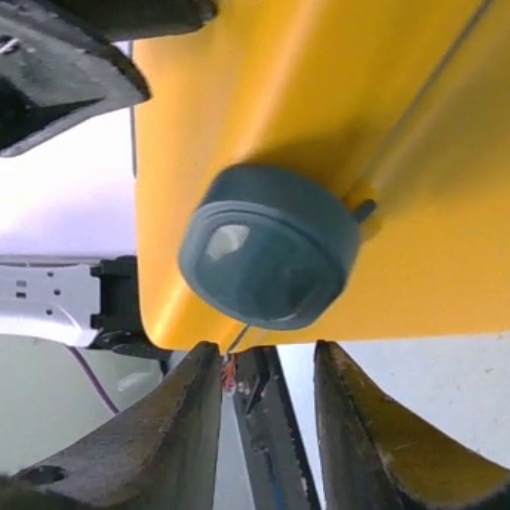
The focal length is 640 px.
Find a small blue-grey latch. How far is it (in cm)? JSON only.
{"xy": [270, 245], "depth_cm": 12.0}
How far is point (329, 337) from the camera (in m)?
0.223
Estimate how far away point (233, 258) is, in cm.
12.3
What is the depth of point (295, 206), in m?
0.118
